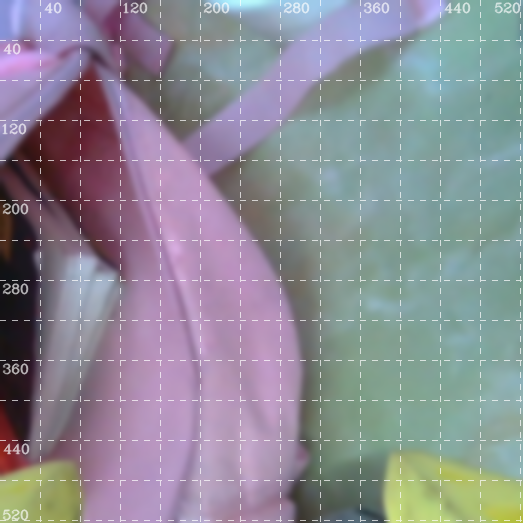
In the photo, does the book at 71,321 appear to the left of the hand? yes
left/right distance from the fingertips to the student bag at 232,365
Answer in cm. right: 0.2
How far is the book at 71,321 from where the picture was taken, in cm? 25.9
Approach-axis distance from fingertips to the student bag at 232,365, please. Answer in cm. 9.0
